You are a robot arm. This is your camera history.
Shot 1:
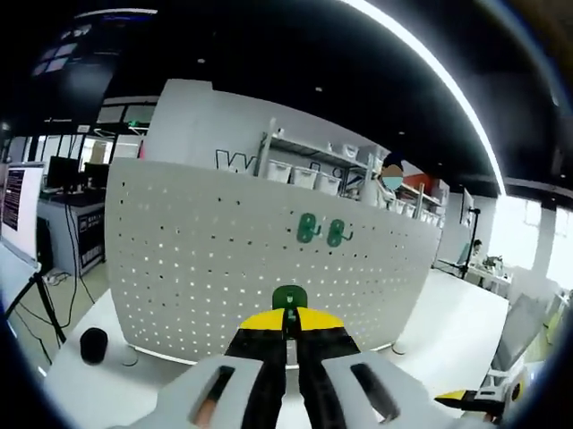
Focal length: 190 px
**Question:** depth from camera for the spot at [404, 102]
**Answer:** Roughly 1927 mm.

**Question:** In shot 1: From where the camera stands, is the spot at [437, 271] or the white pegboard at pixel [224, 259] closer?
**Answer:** The white pegboard at pixel [224, 259].

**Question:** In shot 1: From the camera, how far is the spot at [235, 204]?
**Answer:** Roughly 244 mm.

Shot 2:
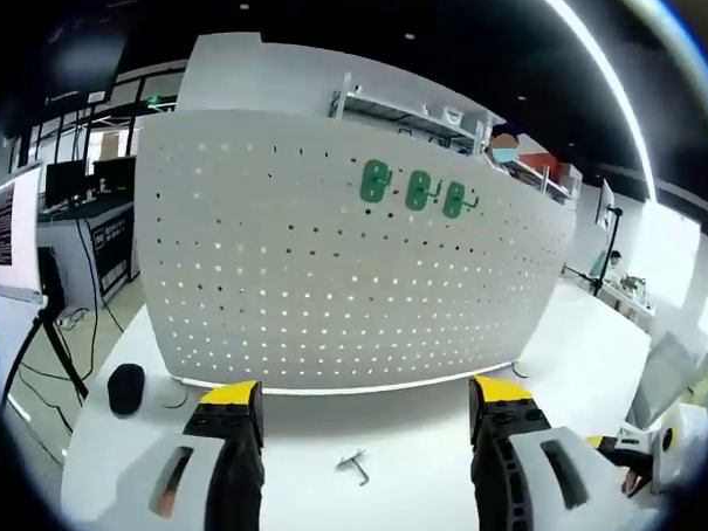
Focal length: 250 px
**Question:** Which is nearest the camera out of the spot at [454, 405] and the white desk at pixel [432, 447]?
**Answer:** The white desk at pixel [432, 447].

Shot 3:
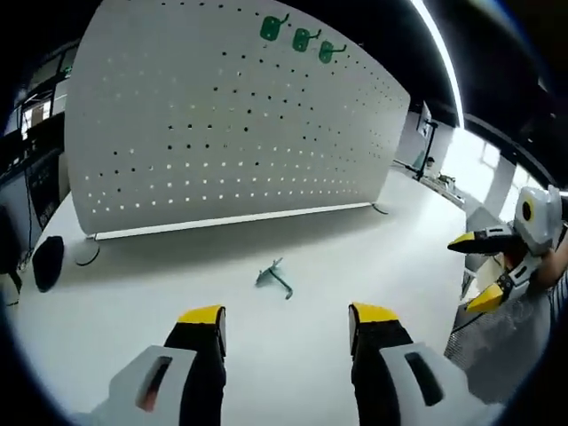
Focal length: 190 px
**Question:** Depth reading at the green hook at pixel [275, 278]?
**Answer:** Roughly 226 mm.

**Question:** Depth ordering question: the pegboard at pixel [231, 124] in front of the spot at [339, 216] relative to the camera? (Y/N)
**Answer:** Y.

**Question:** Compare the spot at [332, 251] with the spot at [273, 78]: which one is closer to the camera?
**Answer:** The spot at [273, 78].

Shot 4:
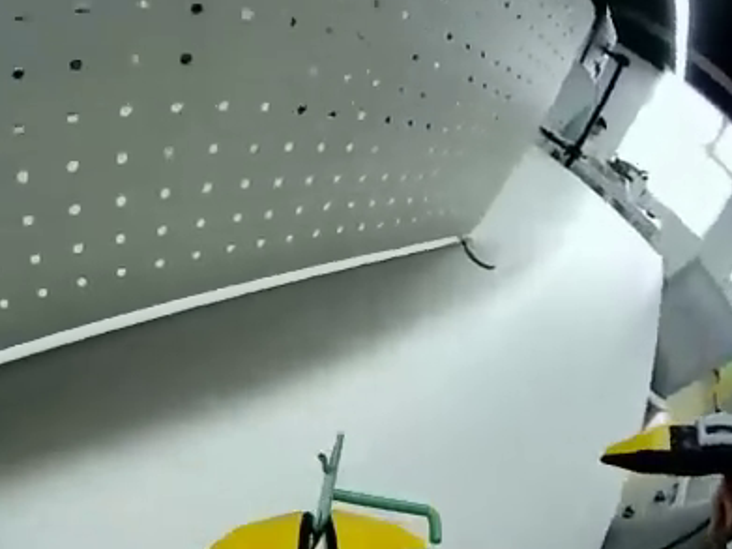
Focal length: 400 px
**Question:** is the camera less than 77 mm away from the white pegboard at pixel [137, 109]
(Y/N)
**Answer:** N.

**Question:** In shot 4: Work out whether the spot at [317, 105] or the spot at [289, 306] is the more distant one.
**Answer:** The spot at [289, 306].

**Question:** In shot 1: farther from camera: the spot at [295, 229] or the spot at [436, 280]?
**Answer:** The spot at [436, 280].

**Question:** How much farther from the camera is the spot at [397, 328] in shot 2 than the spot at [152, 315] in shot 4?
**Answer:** 80 mm.

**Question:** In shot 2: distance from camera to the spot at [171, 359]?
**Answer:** Roughly 271 mm.

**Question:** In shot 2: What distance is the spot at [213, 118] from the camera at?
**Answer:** Roughly 183 mm.

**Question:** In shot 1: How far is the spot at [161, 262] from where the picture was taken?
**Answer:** Roughly 228 mm.

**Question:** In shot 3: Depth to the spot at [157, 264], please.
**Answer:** Roughly 191 mm.

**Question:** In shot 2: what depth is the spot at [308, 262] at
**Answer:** Roughly 264 mm.

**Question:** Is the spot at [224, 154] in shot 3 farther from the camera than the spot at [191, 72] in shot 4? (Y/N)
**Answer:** Y.

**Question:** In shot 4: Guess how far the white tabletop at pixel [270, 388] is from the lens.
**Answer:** Roughly 248 mm.

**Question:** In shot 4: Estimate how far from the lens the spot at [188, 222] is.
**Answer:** Roughly 219 mm.

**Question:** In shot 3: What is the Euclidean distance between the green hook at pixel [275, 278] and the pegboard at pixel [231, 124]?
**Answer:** Roughly 207 mm.

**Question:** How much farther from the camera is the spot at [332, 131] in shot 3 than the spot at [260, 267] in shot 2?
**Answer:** 56 mm.

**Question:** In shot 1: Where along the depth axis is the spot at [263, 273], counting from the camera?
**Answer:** Roughly 271 mm.

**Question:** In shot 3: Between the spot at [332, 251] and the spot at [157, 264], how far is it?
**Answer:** Roughly 259 mm.

